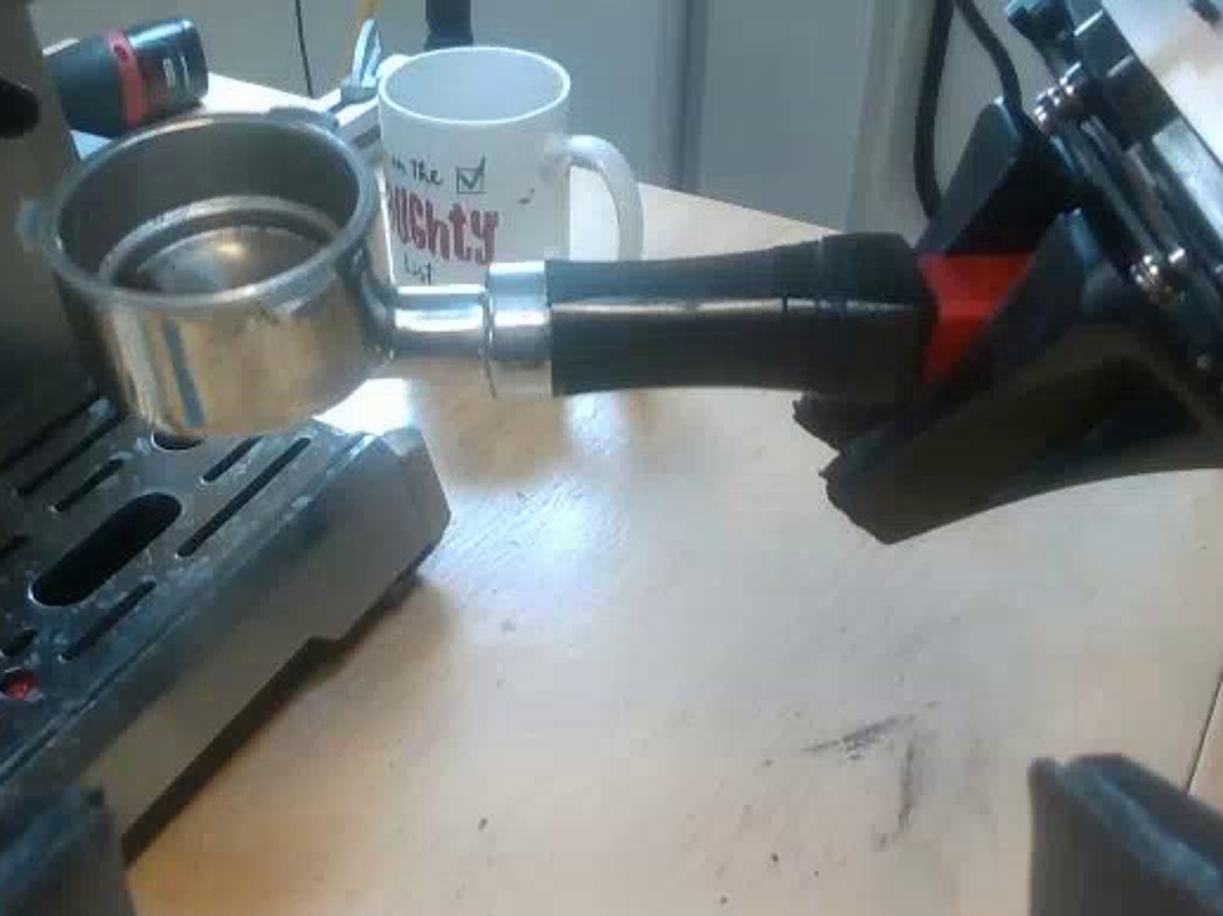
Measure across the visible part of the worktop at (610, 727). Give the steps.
Physical size: about 29.4 cm
Edges: (266, 727), (1205, 727)
Size in pixels = 1205 - 266 = 939 px
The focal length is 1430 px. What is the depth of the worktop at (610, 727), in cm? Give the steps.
Depth = focal length * physical size / size in pixels = 1430 * 29.4 / 939 = 44.8 cm
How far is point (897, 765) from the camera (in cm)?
44.0
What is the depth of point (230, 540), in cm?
43.4
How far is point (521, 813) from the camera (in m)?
0.427
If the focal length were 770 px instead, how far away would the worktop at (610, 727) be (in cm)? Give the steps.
Depth = focal length * physical size / size in pixels = 770 * 29.4 / 939 = 24.1 cm
